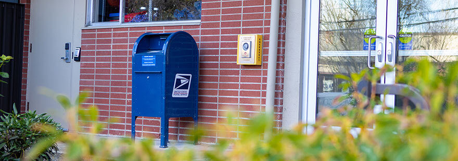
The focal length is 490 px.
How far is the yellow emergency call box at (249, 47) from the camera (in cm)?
513.7
